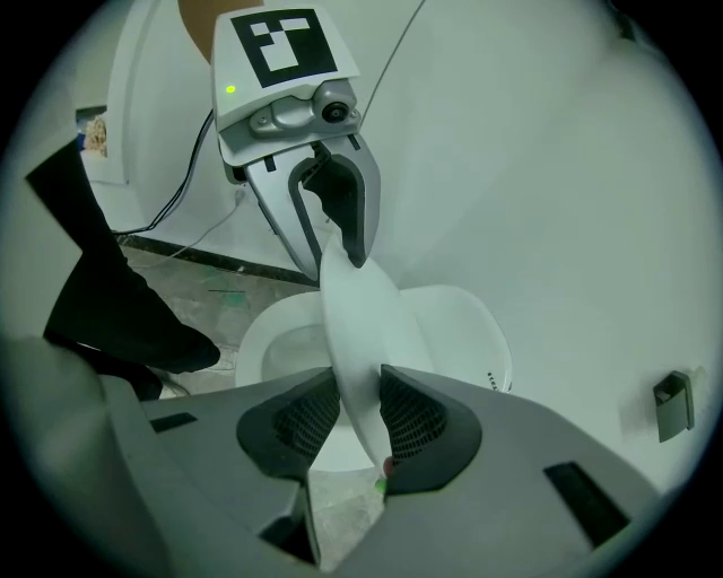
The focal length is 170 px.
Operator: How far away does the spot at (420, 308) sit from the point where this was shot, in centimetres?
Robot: Approximately 48.3 centimetres.
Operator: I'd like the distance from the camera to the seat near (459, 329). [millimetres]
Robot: Approximately 417 millimetres.
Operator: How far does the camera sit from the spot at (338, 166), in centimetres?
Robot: Approximately 11.7 centimetres.
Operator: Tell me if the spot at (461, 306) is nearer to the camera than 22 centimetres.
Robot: No.
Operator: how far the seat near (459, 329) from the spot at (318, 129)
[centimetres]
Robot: Approximately 49.3 centimetres.
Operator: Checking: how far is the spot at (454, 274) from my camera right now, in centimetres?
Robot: Approximately 77.9 centimetres.
